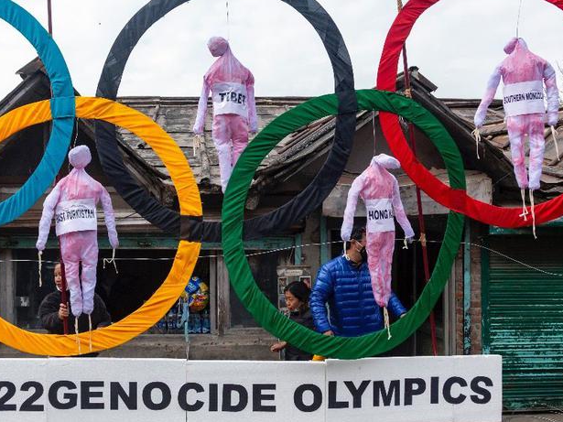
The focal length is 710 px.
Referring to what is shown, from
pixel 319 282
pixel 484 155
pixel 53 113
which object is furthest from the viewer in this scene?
pixel 484 155

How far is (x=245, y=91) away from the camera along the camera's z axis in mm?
5362

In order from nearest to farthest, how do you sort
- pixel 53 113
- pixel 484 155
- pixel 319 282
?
pixel 53 113 < pixel 319 282 < pixel 484 155

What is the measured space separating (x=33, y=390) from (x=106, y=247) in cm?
250

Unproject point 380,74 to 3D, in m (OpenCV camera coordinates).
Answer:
(0.75, -1.05, 5.56)

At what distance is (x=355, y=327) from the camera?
629 cm

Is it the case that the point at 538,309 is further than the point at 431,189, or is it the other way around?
the point at 538,309

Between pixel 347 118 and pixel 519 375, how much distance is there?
182 inches

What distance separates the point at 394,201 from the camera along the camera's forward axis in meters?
5.62

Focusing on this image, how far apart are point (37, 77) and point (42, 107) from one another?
4.95ft

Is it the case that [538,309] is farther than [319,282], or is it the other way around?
[538,309]

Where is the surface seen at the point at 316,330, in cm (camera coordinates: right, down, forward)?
(30, 104, 623)

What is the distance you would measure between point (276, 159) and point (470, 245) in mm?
2521

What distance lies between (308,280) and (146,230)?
5.96 ft

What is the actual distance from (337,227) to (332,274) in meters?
1.78

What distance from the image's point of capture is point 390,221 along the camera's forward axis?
551 cm

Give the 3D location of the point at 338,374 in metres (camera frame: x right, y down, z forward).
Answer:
(0.44, 1.28, 5.63)

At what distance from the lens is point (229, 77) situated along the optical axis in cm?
528

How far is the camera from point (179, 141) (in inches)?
330

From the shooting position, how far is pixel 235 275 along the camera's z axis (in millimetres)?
5357

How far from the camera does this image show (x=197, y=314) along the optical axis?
26.1ft

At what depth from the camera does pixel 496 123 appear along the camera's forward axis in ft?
34.1

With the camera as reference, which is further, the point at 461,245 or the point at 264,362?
the point at 461,245
